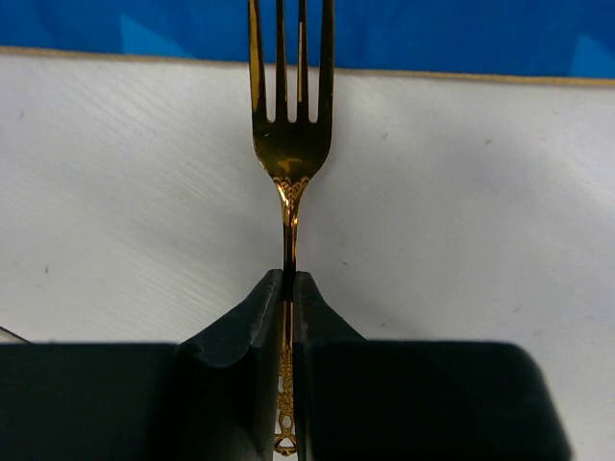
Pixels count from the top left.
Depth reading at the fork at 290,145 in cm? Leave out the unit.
12.6

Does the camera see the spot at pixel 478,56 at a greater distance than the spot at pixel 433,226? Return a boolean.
false

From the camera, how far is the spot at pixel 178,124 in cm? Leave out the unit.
13.8

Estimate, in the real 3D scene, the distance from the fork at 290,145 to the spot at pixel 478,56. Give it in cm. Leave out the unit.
7.0

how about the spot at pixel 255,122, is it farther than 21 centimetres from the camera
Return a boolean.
false

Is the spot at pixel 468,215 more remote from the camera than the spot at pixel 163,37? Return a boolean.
true

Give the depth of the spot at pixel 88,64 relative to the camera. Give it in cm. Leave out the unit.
13.1

